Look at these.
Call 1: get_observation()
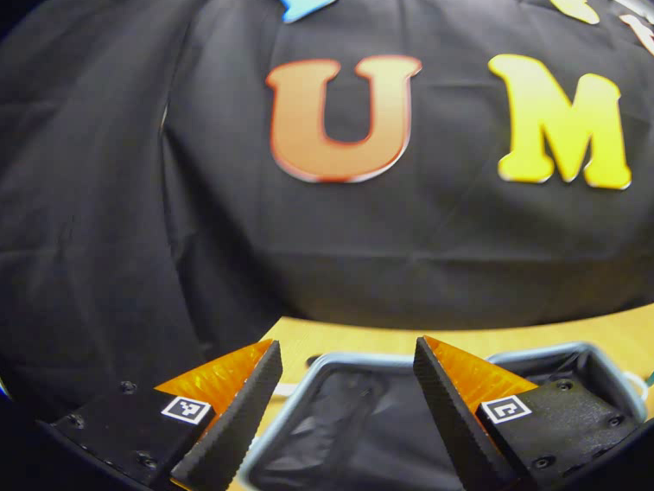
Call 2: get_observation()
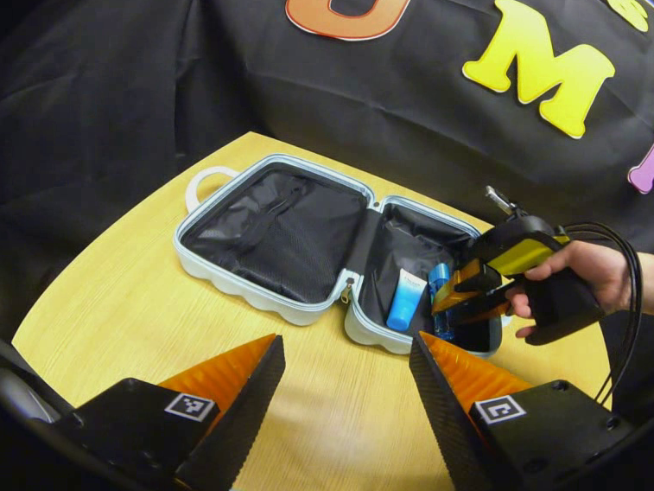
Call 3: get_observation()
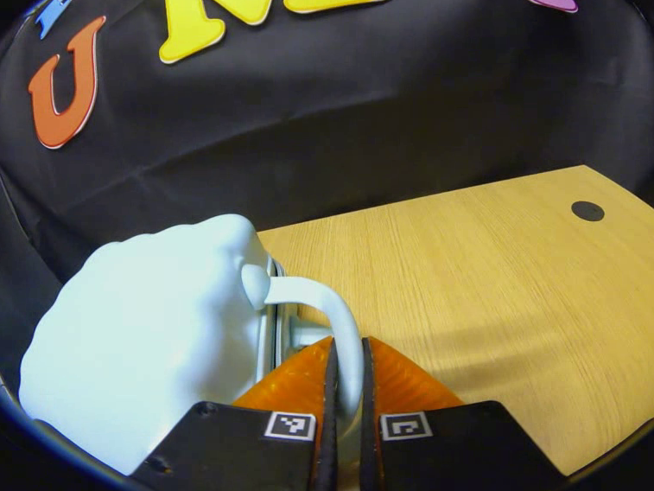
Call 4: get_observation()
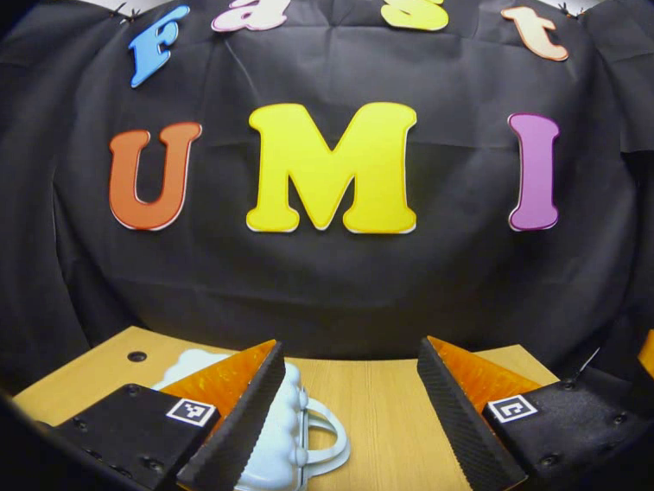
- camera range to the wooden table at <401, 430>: 37 cm
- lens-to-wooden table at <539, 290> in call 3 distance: 22 cm
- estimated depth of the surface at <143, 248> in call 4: 59 cm
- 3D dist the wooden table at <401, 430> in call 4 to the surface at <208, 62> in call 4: 98 cm
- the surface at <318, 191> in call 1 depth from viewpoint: 49 cm
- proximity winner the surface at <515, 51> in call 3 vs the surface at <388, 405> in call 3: the surface at <388, 405> in call 3
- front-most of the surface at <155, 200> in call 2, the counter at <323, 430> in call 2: the counter at <323, 430> in call 2
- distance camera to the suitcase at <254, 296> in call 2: 31 cm
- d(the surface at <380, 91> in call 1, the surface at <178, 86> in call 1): 48 cm
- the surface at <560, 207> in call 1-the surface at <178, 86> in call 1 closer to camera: the surface at <560, 207> in call 1
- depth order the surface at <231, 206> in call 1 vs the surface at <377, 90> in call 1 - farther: the surface at <231, 206> in call 1
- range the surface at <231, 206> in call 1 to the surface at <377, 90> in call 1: 38 cm
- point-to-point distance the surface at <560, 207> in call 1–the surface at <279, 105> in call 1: 59 cm
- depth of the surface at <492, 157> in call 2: 53 cm
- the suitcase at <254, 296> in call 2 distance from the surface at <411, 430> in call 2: 27 cm
